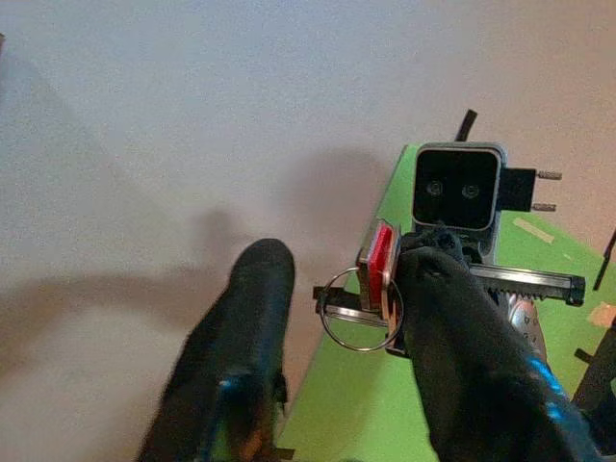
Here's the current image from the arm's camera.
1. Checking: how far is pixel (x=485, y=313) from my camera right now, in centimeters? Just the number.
6.9
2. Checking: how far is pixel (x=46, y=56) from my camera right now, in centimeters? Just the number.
31.8
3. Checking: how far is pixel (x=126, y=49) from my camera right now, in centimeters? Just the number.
34.1
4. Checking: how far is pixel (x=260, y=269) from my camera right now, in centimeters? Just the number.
8.4
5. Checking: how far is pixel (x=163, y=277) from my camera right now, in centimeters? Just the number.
40.8
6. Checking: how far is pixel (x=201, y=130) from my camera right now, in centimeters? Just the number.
38.7
